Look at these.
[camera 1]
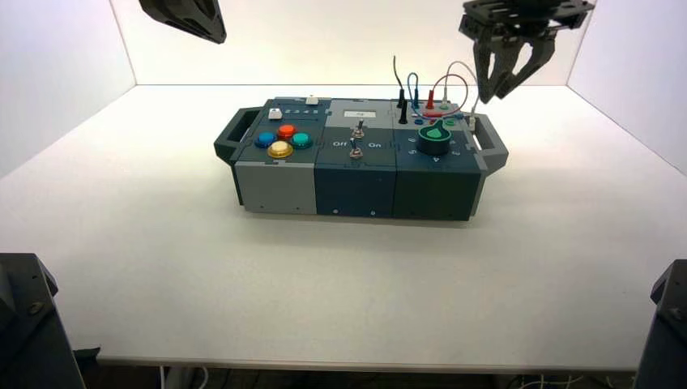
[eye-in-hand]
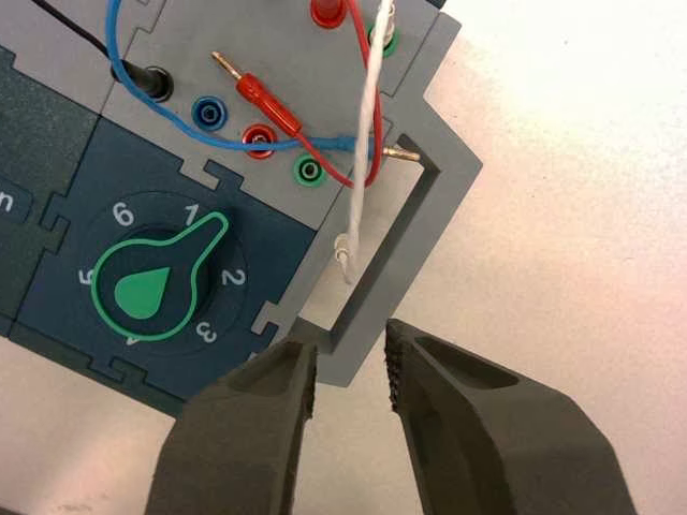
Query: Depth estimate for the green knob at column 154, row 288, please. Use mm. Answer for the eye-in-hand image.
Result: 173 mm
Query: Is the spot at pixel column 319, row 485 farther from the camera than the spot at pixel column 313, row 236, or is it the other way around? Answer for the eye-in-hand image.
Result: the spot at pixel column 319, row 485
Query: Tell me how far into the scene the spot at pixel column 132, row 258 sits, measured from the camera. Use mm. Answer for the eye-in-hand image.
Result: 171 mm
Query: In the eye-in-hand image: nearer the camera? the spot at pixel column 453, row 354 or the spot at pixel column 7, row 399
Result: the spot at pixel column 453, row 354
